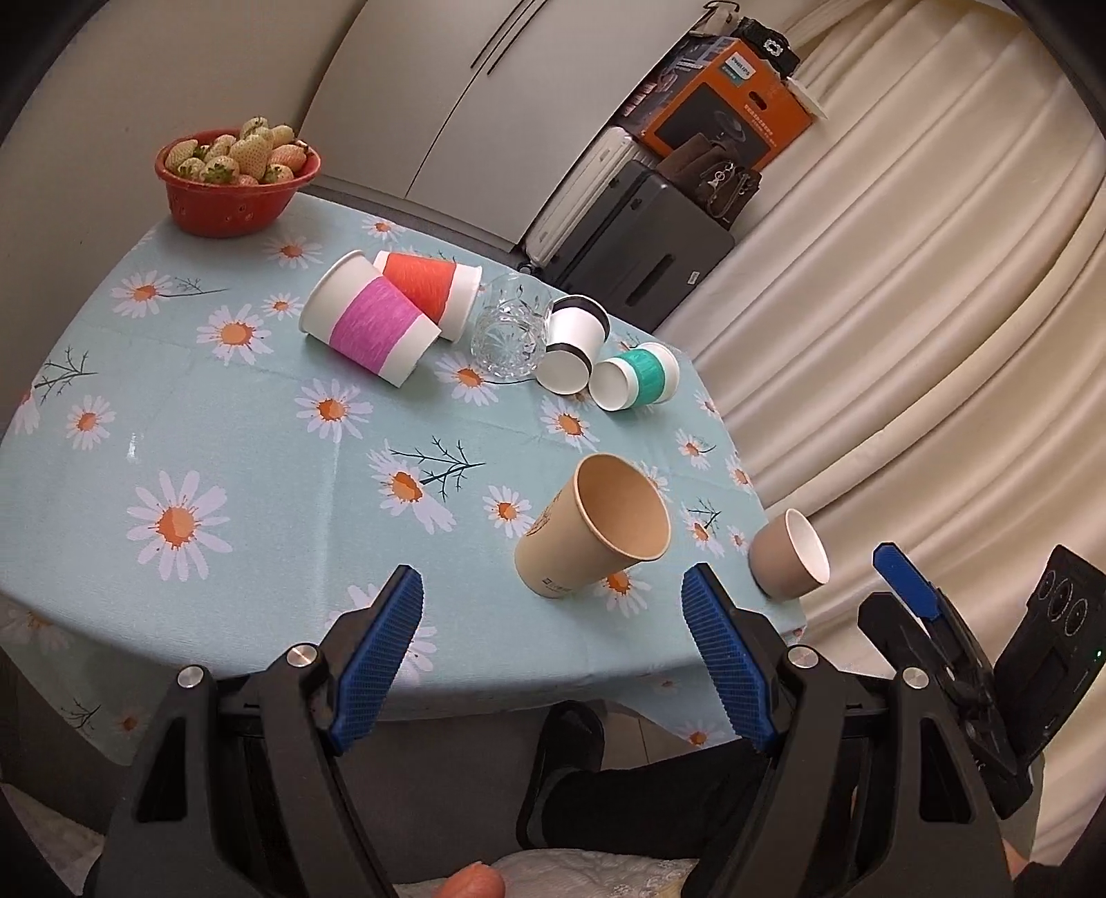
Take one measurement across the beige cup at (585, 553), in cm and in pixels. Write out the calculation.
Physical span ≈ 10.0 cm
Edges: (552, 597), (645, 477)
Span in the image = √((645 - 552)² + (597 - 477)²) = 152 px
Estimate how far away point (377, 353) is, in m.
0.27
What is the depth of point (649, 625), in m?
0.32
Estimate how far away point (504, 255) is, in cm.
157.4
